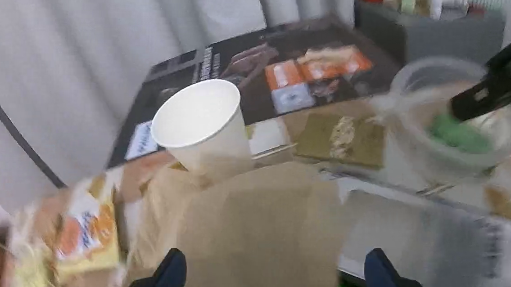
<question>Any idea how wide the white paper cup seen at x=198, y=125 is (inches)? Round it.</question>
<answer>roughly 3 inches</answer>
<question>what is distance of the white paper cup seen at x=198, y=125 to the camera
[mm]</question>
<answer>Estimated at 208 millimetres.</answer>
